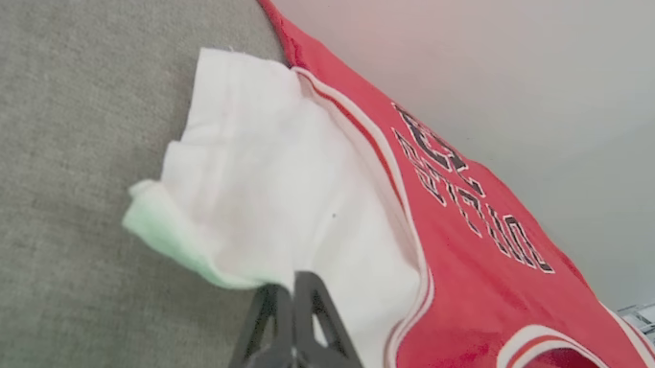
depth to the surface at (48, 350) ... 120 mm
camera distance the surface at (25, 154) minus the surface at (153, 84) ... -55 mm
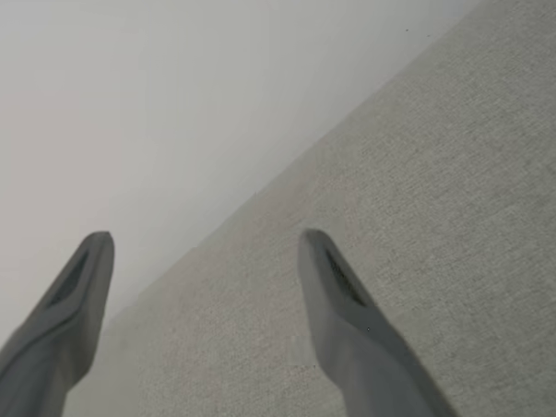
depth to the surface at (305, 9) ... 506 mm
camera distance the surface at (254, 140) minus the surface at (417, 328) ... 341 mm
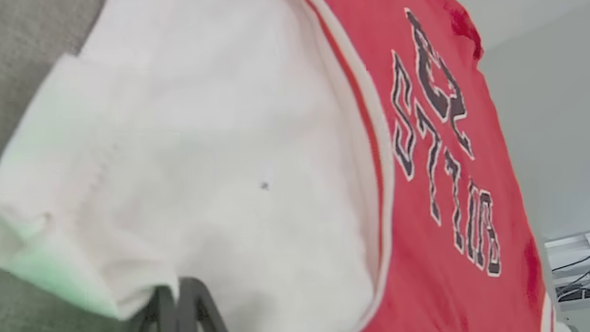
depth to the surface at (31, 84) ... 104 mm
